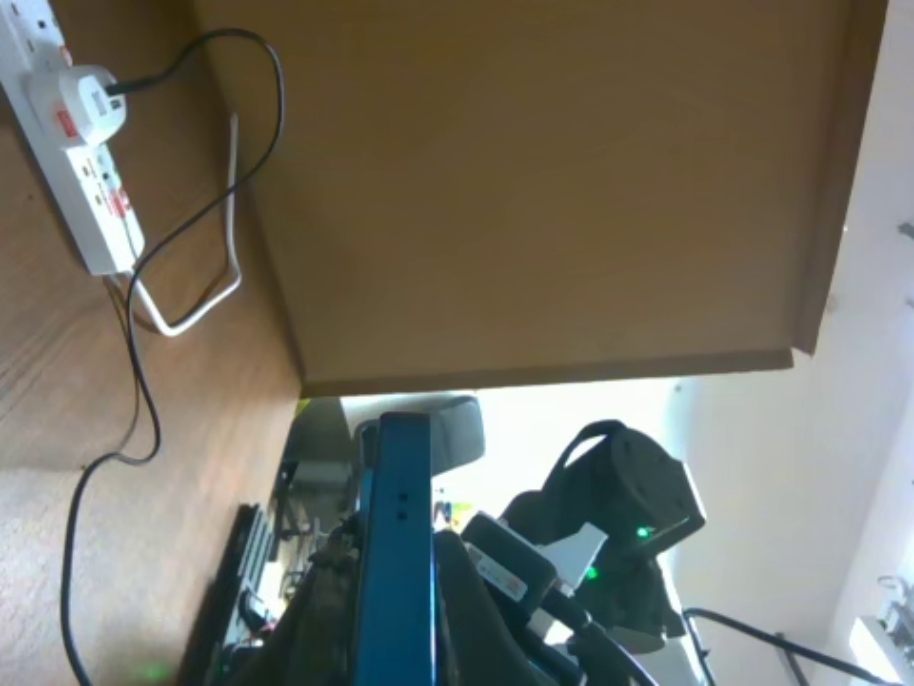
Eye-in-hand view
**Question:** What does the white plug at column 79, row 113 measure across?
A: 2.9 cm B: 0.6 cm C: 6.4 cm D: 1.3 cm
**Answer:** C: 6.4 cm

